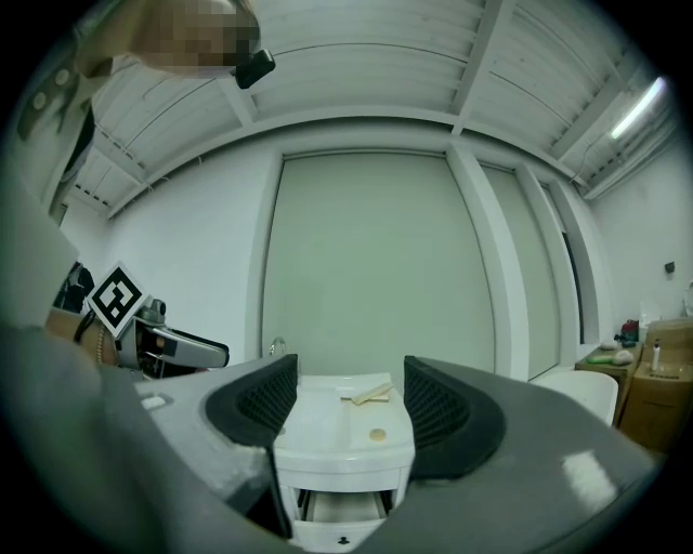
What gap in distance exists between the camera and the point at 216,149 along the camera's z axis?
3.775 feet

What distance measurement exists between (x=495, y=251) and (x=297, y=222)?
1353 mm

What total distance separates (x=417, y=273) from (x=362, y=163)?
3.216 feet

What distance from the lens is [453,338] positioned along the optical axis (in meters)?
0.865

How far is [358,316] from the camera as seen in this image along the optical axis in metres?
0.914

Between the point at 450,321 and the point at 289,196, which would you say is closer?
the point at 450,321

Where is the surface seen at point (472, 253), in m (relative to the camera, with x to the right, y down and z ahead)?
(0.890, -0.170, 0.982)

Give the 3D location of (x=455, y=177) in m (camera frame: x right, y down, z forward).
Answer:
(0.939, -0.861, 1.129)

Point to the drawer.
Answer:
[341,516]

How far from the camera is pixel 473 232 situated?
1.020 meters

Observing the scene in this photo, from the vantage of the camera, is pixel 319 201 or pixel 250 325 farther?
pixel 319 201

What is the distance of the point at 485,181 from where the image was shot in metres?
0.955

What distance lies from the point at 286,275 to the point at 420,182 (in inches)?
48.15

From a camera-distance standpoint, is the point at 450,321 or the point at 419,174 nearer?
the point at 450,321

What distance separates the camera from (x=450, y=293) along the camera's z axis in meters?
0.926

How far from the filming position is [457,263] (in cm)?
96.9

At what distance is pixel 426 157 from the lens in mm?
1198

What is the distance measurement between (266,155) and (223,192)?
45.9 cm
